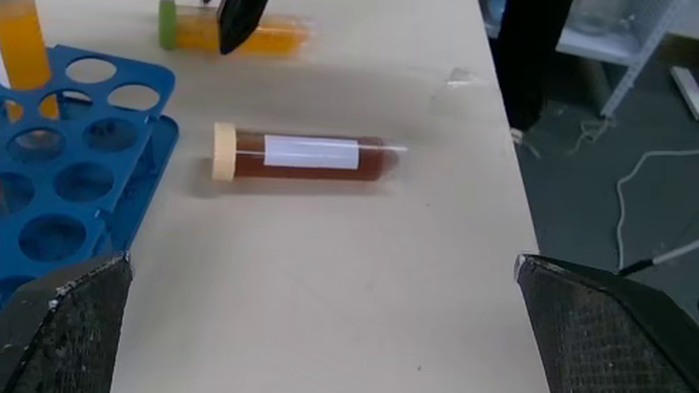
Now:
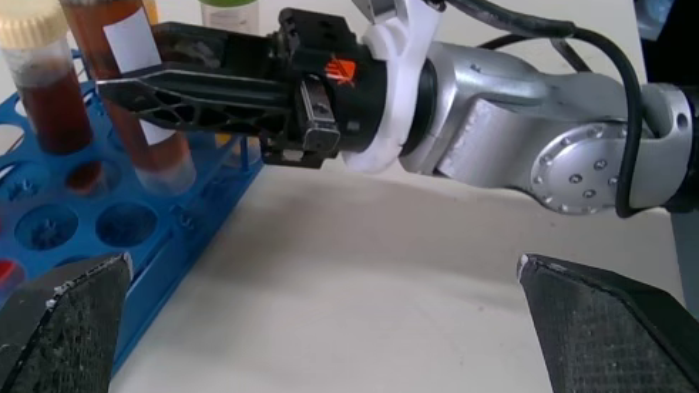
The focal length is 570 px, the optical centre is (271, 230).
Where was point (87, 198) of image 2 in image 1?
out of view
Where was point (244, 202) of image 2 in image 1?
[153, 205]
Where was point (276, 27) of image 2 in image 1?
[160, 31]
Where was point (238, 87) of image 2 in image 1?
moved
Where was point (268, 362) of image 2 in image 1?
[201, 363]
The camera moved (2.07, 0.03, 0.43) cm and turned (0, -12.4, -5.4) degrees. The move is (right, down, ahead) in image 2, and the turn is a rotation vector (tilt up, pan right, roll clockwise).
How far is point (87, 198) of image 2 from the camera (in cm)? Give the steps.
Same point in image 1: out of view, so can't triangulate
Estimated depth: about 26.5 cm
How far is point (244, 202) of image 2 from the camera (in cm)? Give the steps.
Same point in image 1: (153, 205)
Lens distortion: small
Without the rotation = (153, 205) rotated by (0, 12.4, 5.4) degrees = (281, 200)
Shift in x = 281 - 244 = 37 px
Pixels from centre = 281 - 271 = 10 px
Depth = (focal length * move right - pixels from centre * move ahead) / shift = (570 * 2.07 - 10 * 0.43) / 37 = (1179.9 - 4.3) / 37 = 1175.6 / 37 = 31.8 cm
